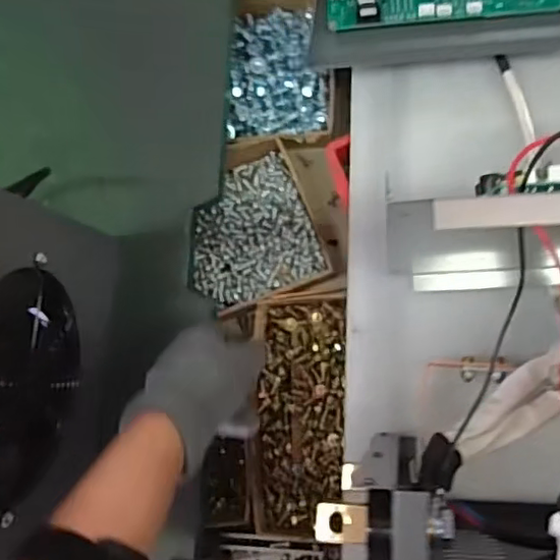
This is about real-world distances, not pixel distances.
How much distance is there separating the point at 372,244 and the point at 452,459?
20.4 centimetres

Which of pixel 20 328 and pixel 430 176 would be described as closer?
pixel 20 328

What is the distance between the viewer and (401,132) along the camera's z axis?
53.2cm

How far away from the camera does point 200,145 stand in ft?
1.831

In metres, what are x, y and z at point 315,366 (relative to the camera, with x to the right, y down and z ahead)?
(0.033, 0.080, 0.572)

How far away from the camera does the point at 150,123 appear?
572mm

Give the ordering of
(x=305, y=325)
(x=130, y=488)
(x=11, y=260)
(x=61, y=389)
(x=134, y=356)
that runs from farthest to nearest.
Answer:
(x=305, y=325)
(x=134, y=356)
(x=61, y=389)
(x=11, y=260)
(x=130, y=488)

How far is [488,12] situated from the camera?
49.5cm

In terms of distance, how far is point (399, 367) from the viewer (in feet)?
1.669

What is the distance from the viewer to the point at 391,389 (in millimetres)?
508

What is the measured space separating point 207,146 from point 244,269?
0.411 feet

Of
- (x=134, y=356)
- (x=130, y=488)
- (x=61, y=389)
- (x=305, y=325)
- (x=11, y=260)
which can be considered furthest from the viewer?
(x=305, y=325)

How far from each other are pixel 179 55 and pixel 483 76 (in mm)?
270

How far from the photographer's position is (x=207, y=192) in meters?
0.551

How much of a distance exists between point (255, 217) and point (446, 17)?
251 millimetres

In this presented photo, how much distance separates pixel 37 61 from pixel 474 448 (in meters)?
0.513

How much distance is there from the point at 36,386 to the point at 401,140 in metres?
0.348

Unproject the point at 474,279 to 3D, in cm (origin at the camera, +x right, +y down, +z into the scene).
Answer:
(15.7, 0.0, 48.6)

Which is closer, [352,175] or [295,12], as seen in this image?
[352,175]

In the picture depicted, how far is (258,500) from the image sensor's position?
55.3cm

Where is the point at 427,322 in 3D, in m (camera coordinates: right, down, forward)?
(0.122, 0.035, 0.503)

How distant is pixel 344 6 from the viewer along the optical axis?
513mm

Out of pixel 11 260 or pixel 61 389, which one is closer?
pixel 11 260
